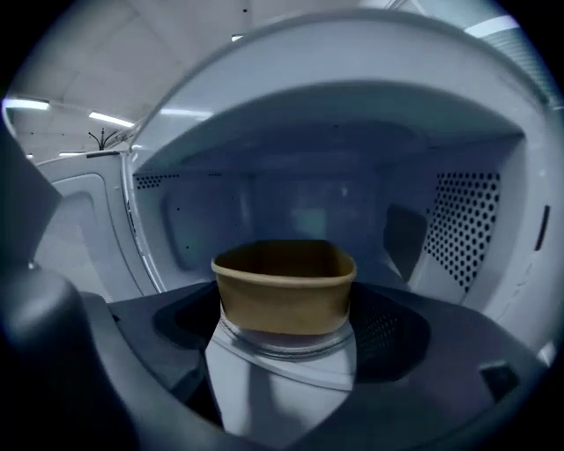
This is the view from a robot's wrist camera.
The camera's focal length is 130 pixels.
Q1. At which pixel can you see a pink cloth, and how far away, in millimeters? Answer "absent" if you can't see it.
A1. absent

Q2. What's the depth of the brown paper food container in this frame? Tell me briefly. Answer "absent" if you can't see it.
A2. About 83 millimetres.

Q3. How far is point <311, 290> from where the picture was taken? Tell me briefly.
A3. 81 millimetres from the camera.

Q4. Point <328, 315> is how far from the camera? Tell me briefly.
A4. About 86 millimetres from the camera.

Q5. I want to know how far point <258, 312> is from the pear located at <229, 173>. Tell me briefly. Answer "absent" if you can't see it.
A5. absent

